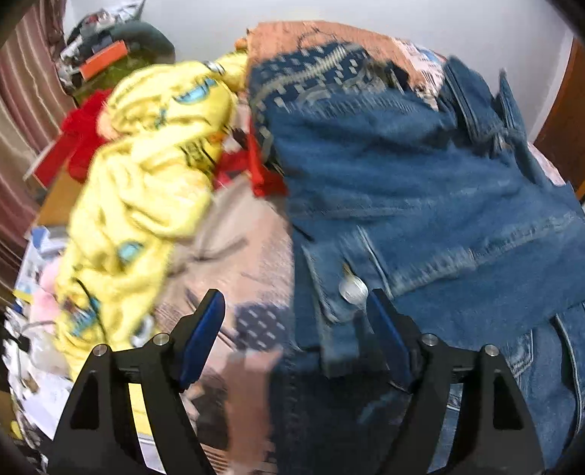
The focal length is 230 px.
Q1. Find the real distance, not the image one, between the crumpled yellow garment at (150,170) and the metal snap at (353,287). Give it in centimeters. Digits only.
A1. 25.4

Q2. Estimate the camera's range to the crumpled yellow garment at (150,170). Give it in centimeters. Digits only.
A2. 23.5

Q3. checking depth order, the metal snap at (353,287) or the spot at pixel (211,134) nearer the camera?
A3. metal snap at (353,287)

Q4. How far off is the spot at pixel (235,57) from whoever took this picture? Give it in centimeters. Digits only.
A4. 37.3

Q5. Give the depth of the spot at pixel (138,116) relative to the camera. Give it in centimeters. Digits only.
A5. 28.9

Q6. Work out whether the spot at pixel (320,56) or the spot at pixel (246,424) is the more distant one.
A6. spot at pixel (320,56)

